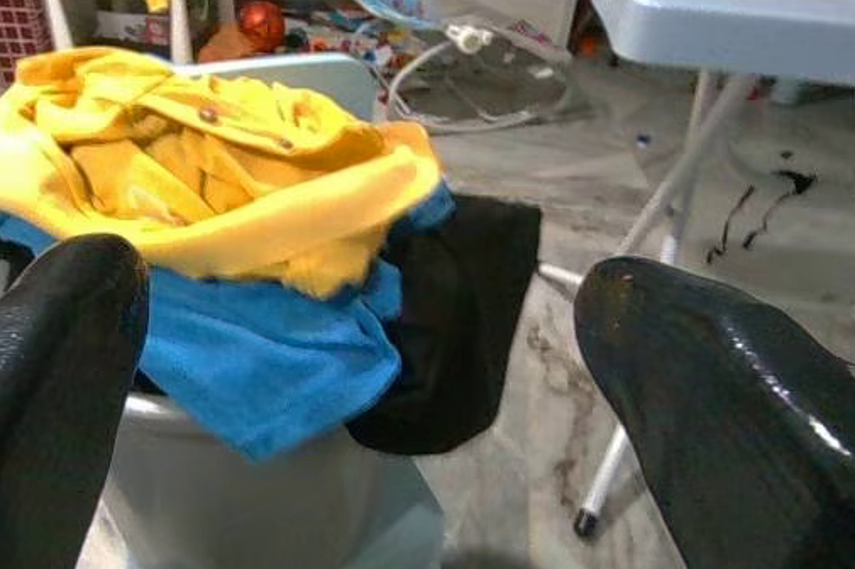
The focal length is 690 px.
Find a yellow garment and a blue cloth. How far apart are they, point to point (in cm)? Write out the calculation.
Yellow garment: at (241, 176), depth ≈ 40.9 cm
Blue cloth: at (271, 363), depth ≈ 36.6 cm
Difference across the image ≈ 10.4 cm
Depth difference = 40.9 − 36.6 = 4.3 cm
Distance = √(difference across the image² + depth difference²) = √(10.4² + 4.3²) = 11.3 cm
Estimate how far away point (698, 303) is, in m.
0.076
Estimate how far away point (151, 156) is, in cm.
41.4
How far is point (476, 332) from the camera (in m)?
0.449
